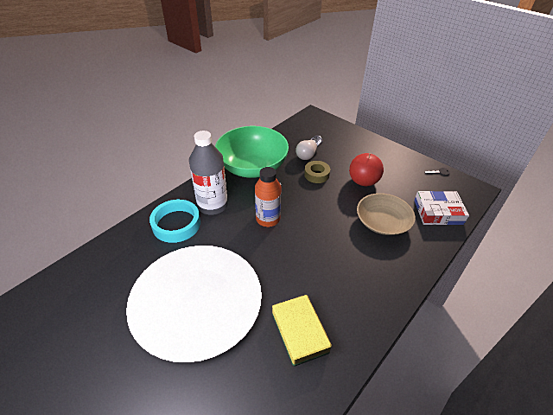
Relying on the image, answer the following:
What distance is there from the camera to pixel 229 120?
8.730 feet

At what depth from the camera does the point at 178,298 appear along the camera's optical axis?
641 millimetres

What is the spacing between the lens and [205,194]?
0.75 metres

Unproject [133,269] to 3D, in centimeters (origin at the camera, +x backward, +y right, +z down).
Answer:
(-68.7, -25.6, 11.0)

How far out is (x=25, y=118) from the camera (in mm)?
2653

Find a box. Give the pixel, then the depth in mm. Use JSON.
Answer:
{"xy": [441, 207], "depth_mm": 768}

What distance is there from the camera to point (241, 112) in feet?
8.97

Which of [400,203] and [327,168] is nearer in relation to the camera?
[400,203]

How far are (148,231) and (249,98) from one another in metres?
2.30

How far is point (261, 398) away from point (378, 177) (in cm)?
49.6

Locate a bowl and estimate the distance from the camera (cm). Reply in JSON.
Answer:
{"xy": [251, 150], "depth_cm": 92.9}

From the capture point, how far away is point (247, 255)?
0.71 metres

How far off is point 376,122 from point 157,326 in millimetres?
1049

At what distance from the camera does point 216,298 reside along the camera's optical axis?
0.64 meters

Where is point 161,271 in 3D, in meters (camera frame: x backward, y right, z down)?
(-0.671, -0.201, 0.111)

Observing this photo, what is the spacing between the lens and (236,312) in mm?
620

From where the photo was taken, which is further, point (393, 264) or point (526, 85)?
point (526, 85)

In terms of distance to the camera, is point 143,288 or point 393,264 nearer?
point 143,288

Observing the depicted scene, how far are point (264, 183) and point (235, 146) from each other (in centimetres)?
25.6
